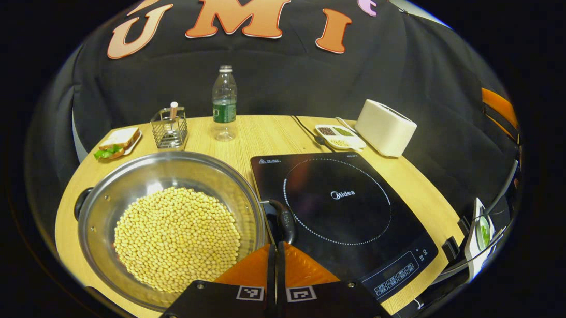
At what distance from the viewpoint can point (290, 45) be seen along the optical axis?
0.508 m

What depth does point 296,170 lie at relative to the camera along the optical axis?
287 mm

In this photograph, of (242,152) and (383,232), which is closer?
(383,232)

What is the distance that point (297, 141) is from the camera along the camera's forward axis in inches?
18.79

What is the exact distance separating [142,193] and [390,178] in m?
0.568

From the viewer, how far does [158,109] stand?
0.527 meters

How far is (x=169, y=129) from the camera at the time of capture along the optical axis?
0.330 m

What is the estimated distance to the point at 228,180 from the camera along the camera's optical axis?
0.229 m

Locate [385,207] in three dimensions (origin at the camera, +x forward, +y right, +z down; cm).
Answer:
(24.0, 18.1, 9.2)

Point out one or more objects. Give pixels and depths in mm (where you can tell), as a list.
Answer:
- wooden table [263,128]: 518 mm
- water bottle [224,102]
- cable [320,140]
- sandwich plate [118,138]
- wire holder [169,128]
- white toaster [385,128]: 449 mm

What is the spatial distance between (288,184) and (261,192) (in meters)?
0.045

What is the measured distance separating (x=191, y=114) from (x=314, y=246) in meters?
0.688

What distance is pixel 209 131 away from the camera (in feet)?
1.518

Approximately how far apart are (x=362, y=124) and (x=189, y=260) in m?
0.646

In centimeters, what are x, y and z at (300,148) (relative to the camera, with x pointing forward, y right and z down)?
(44.9, 4.7, -3.4)

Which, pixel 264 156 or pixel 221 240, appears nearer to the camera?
pixel 221 240

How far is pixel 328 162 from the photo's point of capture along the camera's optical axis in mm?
324

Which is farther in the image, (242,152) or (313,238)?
(242,152)
